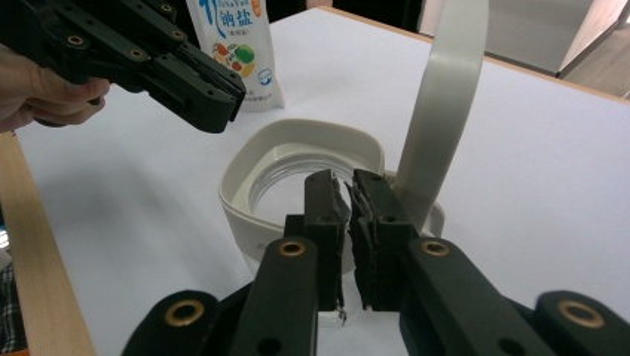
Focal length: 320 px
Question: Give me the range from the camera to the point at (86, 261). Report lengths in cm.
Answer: approx. 25.0 centimeters

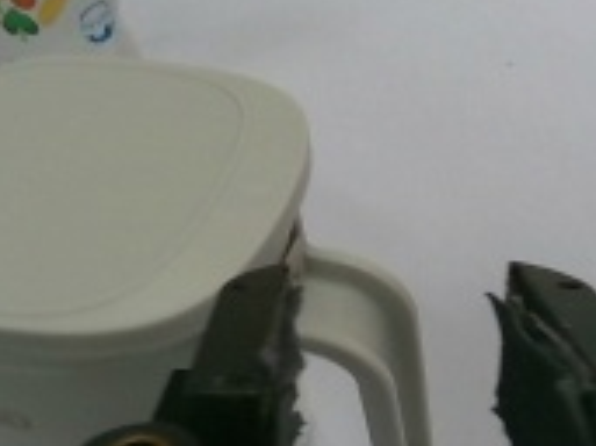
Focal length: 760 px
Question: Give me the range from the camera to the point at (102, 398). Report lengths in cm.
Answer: approx. 12.4 centimeters

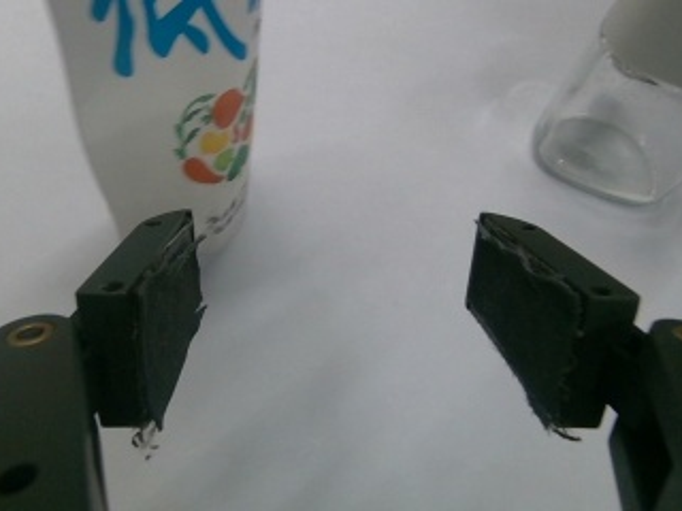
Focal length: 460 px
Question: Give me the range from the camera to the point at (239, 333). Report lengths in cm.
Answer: approx. 17.9 centimeters

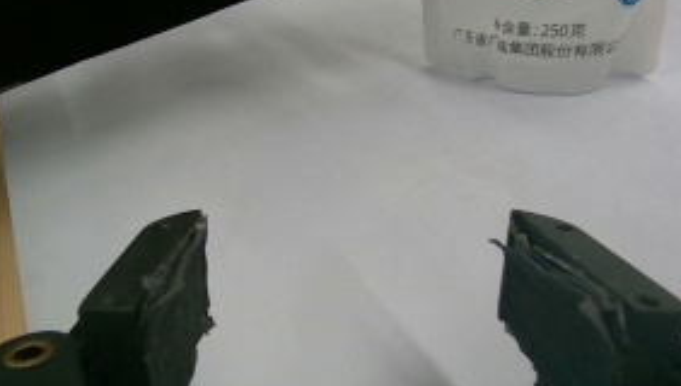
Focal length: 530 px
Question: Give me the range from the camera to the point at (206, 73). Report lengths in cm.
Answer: approx. 28.4 centimeters

